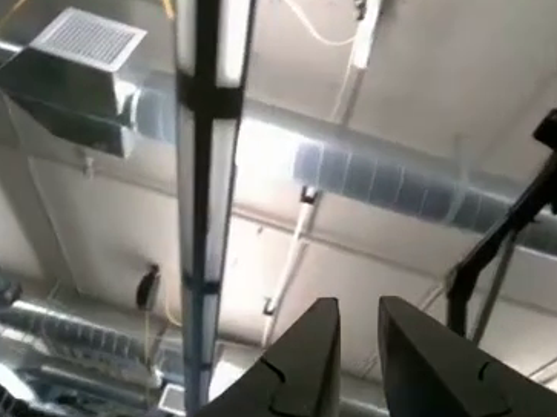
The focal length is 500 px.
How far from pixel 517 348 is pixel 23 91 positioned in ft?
11.66

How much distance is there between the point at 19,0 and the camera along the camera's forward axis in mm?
2162

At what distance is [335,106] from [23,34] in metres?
1.42

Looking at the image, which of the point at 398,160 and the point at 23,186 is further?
the point at 23,186

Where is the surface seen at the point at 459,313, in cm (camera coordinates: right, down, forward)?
(38.2, 22.2, 101.9)

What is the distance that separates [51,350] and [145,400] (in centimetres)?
97.5

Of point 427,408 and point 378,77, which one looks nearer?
point 427,408

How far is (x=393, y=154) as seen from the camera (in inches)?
84.49

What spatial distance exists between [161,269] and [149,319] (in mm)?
634

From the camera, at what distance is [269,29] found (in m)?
2.03

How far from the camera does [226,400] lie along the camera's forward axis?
62 mm

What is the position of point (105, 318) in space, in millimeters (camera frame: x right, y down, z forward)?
(-1388, 885, 4044)

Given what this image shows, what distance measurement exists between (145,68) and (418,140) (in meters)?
1.22

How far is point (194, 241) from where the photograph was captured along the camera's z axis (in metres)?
2.05

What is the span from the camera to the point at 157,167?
9.323ft

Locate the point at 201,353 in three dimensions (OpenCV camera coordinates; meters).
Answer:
(-0.485, 0.926, 3.170)

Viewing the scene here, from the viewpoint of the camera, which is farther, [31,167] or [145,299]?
[145,299]

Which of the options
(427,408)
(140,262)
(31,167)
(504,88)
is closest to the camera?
(427,408)

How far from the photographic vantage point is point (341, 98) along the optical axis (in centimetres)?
218.1

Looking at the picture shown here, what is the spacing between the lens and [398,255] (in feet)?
10.04

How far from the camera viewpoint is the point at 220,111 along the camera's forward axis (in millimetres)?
1485

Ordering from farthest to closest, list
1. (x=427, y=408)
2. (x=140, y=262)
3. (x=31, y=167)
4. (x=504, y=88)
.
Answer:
(x=140, y=262), (x=31, y=167), (x=504, y=88), (x=427, y=408)

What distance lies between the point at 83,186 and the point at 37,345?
82.45 inches
